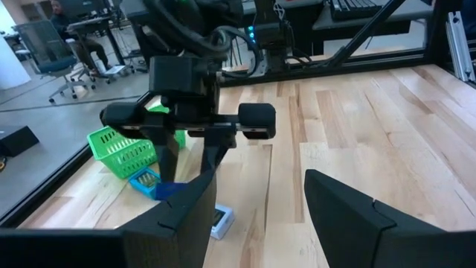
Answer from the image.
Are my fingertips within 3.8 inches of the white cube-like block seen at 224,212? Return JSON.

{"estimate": false}

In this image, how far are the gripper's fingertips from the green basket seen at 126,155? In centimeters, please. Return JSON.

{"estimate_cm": 33}

